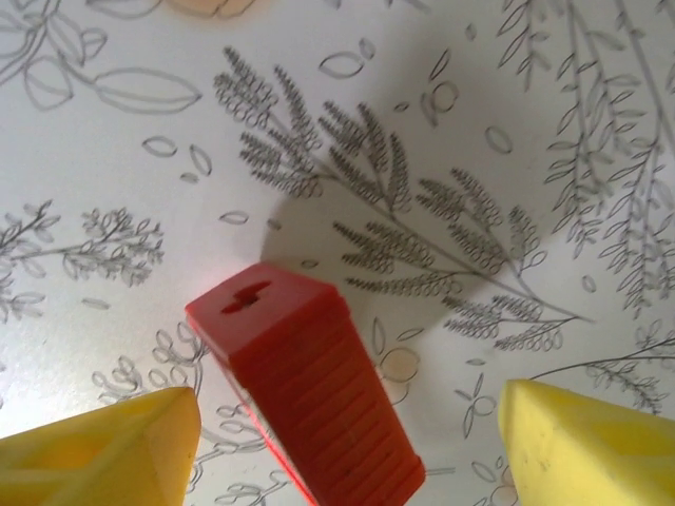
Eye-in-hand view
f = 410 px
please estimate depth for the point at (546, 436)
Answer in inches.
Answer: The point at (546, 436) sits about 2.9 inches away.
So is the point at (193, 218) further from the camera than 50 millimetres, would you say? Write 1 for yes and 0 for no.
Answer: 1
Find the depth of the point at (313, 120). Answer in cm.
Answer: The point at (313, 120) sits about 8.9 centimetres away.
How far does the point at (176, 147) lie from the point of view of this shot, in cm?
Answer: Its depth is about 8.8 centimetres.
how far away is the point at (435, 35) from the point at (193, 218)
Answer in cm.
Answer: Around 6.6 centimetres.
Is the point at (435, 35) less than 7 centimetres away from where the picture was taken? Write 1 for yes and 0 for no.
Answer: 0
